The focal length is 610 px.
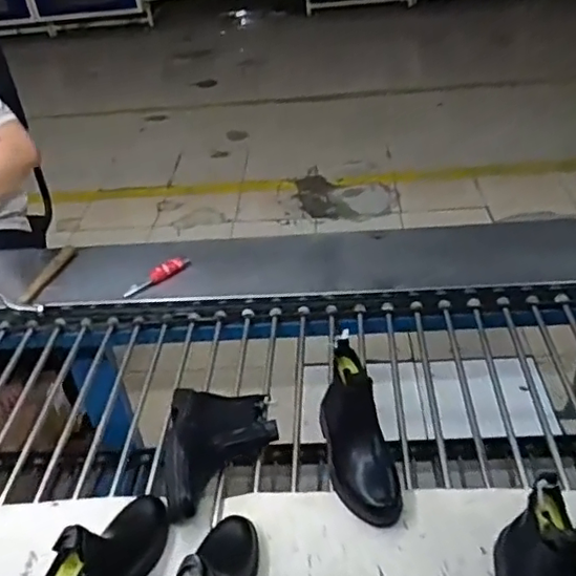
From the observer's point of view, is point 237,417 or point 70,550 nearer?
point 70,550

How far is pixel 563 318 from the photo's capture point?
1249mm

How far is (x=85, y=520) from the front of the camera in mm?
914

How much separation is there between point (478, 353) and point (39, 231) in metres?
1.506

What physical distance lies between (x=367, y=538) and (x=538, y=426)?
0.383 meters

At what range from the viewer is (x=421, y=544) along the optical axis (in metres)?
0.855

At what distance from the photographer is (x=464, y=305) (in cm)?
127.9

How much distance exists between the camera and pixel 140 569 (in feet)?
2.625

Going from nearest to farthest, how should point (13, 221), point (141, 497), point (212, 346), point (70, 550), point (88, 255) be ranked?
point (70, 550) < point (141, 497) < point (212, 346) < point (88, 255) < point (13, 221)

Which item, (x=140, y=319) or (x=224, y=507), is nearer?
(x=224, y=507)

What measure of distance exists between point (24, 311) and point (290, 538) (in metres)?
0.796

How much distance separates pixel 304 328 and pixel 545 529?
2.144ft

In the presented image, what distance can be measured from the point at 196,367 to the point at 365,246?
0.475 meters

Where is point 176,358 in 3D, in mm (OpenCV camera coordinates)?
(-225, 142, 1241)

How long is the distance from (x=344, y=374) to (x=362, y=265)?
0.471 m

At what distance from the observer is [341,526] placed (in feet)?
2.898

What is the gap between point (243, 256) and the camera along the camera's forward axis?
4.762 feet

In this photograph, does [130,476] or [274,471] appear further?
[274,471]

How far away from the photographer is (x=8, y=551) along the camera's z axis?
89.4 cm

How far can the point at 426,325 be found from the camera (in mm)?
1268

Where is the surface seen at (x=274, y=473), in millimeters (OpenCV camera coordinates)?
(-36, 484, 1600)

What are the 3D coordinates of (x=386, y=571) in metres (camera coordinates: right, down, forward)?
(0.133, 0.382, 0.828)

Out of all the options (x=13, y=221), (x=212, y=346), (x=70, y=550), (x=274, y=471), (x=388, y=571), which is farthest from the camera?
(x=13, y=221)
